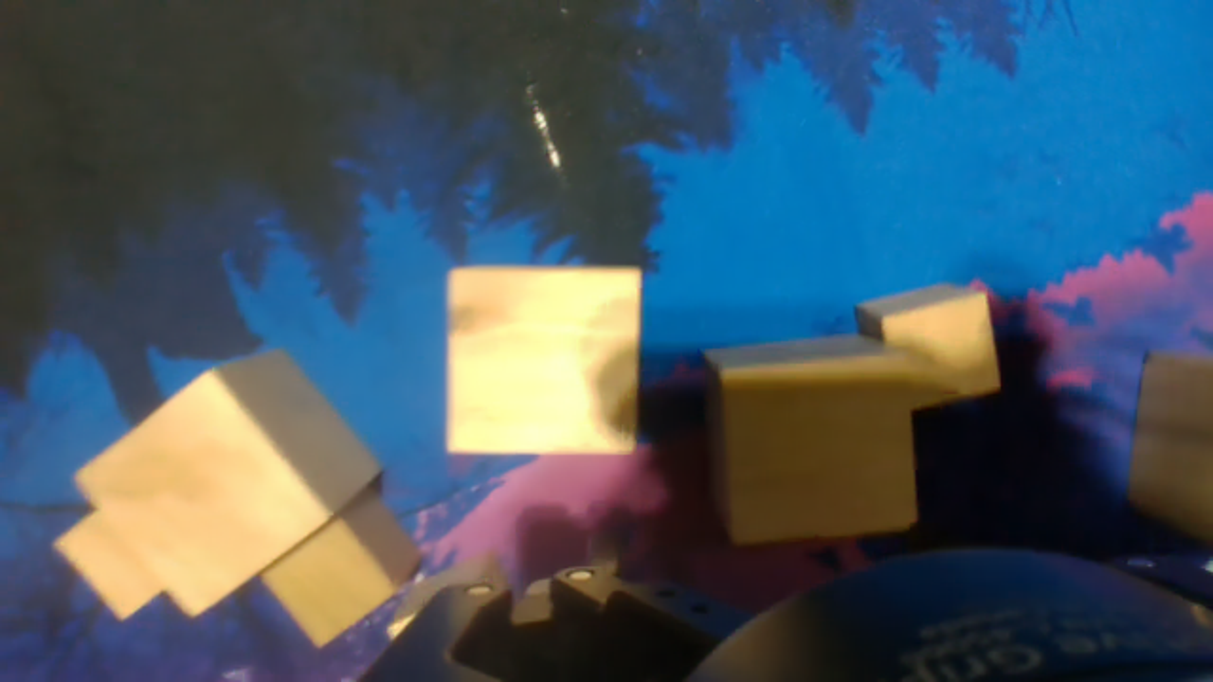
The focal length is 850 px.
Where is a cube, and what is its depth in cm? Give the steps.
Pixel: (544, 321)
Endpoints: (448, 360), (637, 360)
Span in the image = 637 − 448 = 189 px
Actual span ≈ 5.0 cm
Distance = focal length × actual span ÷ span in the image = 850 × 5.0 ÷ 189 = 22.5 cm
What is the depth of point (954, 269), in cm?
27.3
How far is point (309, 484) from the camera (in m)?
0.23
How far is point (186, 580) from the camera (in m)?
0.23
